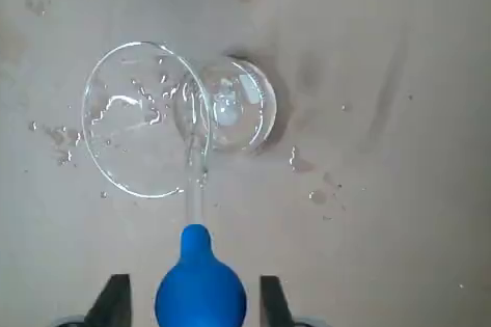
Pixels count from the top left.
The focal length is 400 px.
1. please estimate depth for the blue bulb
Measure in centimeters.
I'd estimate 13.6 centimetres.
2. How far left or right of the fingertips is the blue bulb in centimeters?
Something like 0.3 centimetres right.
